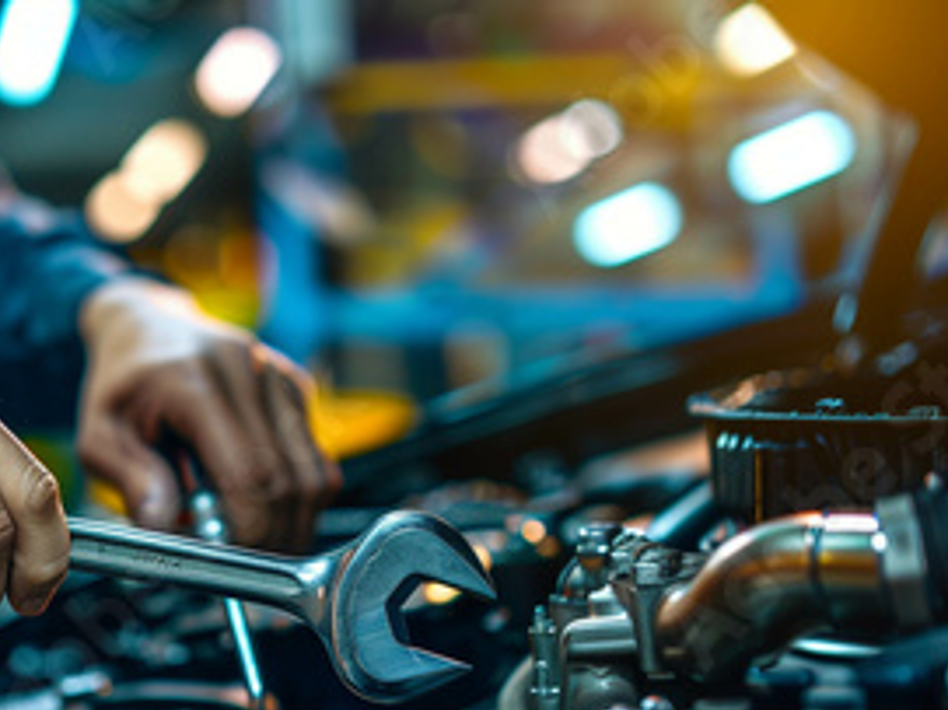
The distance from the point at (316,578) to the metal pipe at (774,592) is 250 mm.
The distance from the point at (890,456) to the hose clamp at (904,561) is 177 mm.
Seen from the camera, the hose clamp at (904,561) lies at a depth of 698 mm.
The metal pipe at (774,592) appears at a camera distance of 733 mm.
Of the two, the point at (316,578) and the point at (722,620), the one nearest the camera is the point at (722,620).
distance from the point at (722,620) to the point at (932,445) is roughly 170 mm
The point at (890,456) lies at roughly 860 mm from the camera.
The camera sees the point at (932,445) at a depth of 846 mm.
